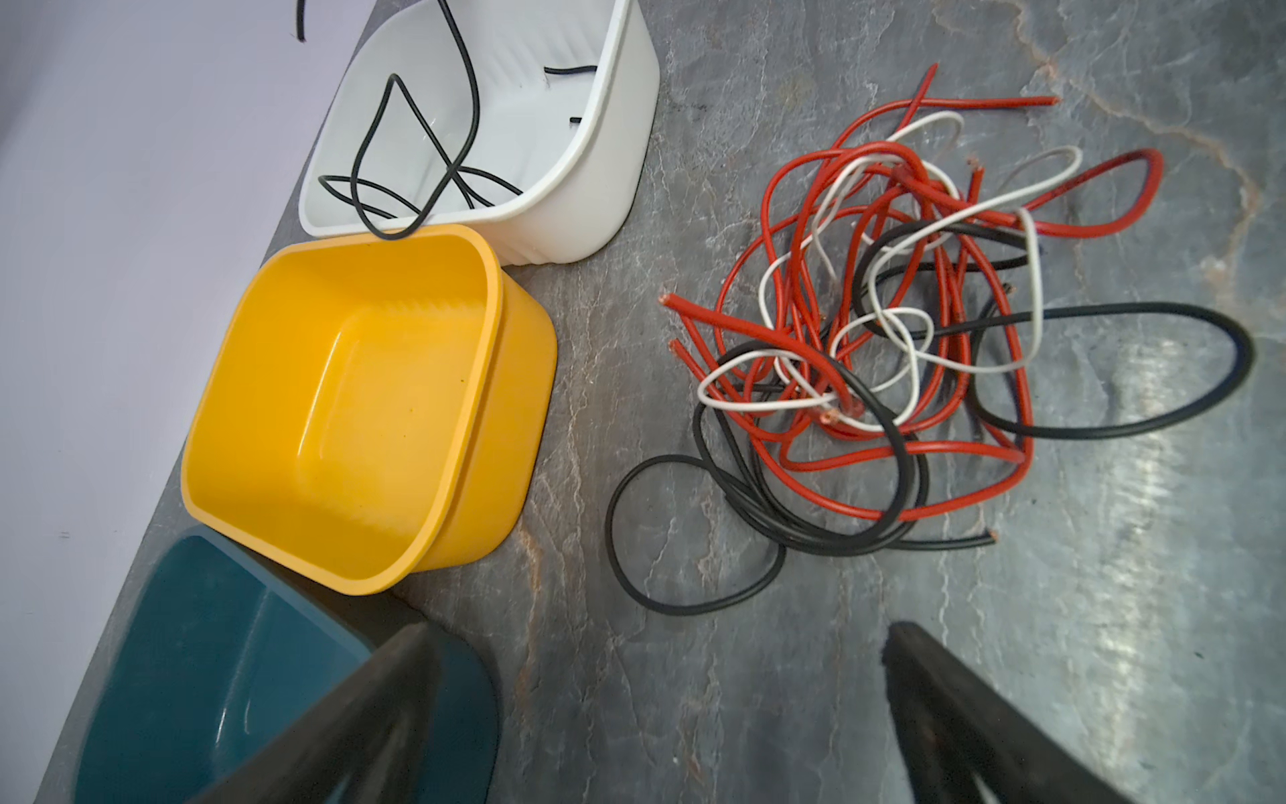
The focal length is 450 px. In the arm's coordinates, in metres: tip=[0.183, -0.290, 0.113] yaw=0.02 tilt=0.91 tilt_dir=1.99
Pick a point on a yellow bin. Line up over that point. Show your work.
Yellow bin: at (364, 439)
Spot straight below the gripper: (760, 615)
Error right in the image ≈ -0.262 m
Error up in the image ≈ 0.096 m
Image right, in the arm's axes = (cos(yaw), sin(yaw)) = (cos(0.02), sin(0.02)) = (1.000, 0.020)
Image up, in the arm's axes = (-sin(yaw), cos(yaw)) = (-0.020, 1.000)
Move = error right × image right + error up × image up = -0.262 × (1.000, 0.020) + 0.096 × (-0.020, 1.000) = (-0.264, 0.091) m
Goal = tip + move = (0.183, -0.290) + (-0.264, 0.091) = (-0.081, -0.199) m
Distance to move = √((-0.264)² + 0.091²) = 0.279 m
Already lined up (within 0.02 m)? 0.279 ≥ 0.02, so no
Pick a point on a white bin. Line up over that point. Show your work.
White bin: at (573, 169)
Spot straight below the gripper: (760, 615)
Error right in the image ≈ -0.054 m
Error up in the image ≈ 0.177 m
Image right, in the arm's axes = (cos(yaw), sin(yaw)) = (cos(0.02), sin(0.02)) = (1.000, 0.020)
Image up, in the arm's axes = (-sin(yaw), cos(yaw)) = (-0.020, 1.000)
Move = error right × image right + error up × image up = -0.054 × (1.000, 0.020) + 0.177 × (-0.020, 1.000) = (-0.058, 0.176) m
Goal = tip + move = (0.183, -0.290) + (-0.058, 0.176) = (0.125, -0.114) m
Distance to move = √((-0.058)² + 0.176²) = 0.185 m
Already lined up (within 0.02 m)? 0.185 ≥ 0.02, so no
